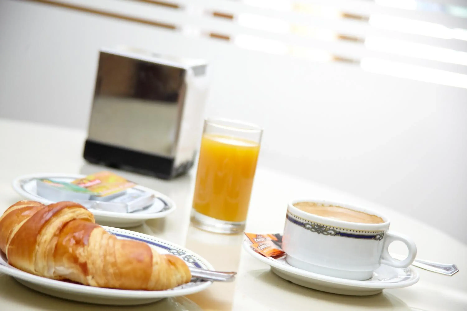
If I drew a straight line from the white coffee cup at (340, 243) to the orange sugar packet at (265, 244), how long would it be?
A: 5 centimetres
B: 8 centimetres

B

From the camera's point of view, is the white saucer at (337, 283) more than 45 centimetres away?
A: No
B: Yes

B

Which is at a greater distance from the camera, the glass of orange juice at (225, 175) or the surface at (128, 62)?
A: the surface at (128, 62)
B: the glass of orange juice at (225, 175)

A

